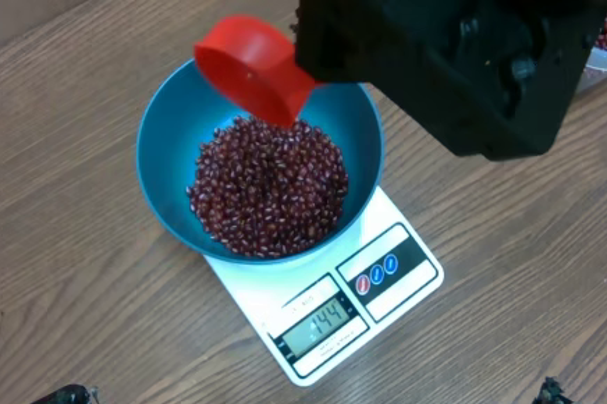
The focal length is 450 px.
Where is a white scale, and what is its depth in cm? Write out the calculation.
Location: (322, 300)
Edges: (253, 325), (404, 218)
Size in the image = √((404 − 253)² + (325 − 218)²) = 185 px
Real size ≈ 15.1 cm
Distance = focal length × real size ÷ size in the image = 450 × 15.1 ÷ 185 = 36.7 cm
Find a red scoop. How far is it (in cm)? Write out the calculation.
Location: (245, 50)
Edges: (210, 32), (303, 102)
Size in the image = √((303 − 210)² + (102 − 32)²) = 116 px
Real size ≈ 5.8 cm
Distance = focal length × real size ÷ size in the image = 450 × 5.8 ÷ 116 = 22.5 cm
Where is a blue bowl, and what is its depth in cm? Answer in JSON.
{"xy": [190, 109], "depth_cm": 34.3}
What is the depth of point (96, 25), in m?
0.450
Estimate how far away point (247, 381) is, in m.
0.361
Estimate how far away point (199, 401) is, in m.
0.357
